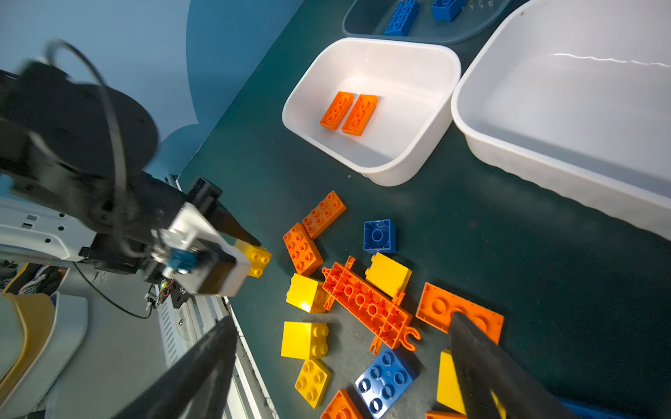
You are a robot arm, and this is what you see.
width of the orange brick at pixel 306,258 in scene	0.036m
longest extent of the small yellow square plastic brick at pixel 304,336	0.048m
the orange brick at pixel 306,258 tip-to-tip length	0.065m
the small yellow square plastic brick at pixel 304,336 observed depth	0.253m
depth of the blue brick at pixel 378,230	0.266m
